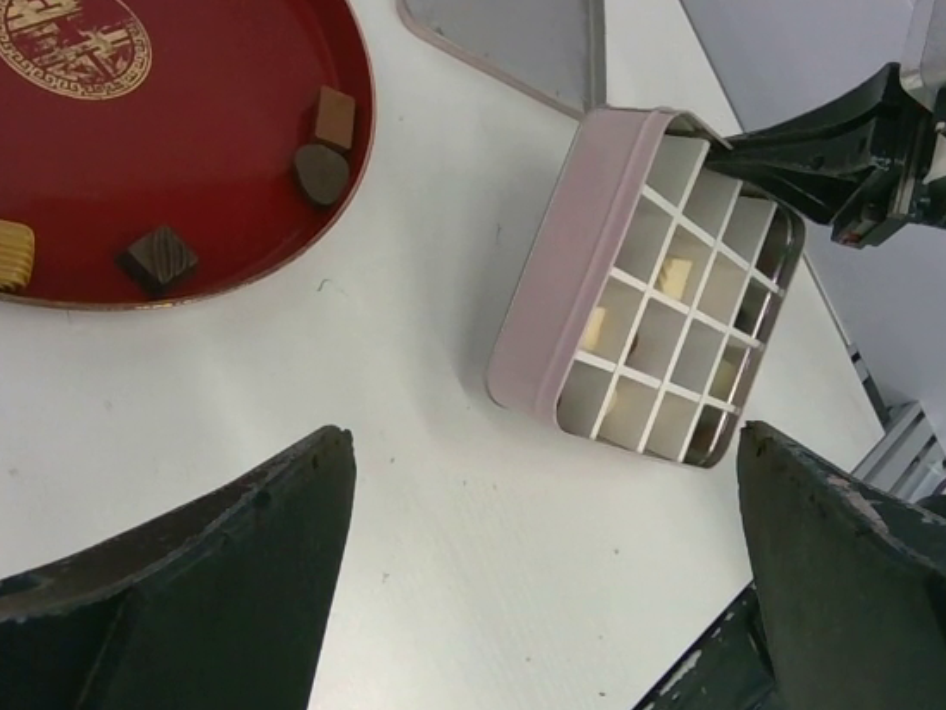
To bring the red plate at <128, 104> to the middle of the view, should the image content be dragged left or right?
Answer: right
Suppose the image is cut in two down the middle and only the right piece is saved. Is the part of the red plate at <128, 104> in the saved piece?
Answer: no
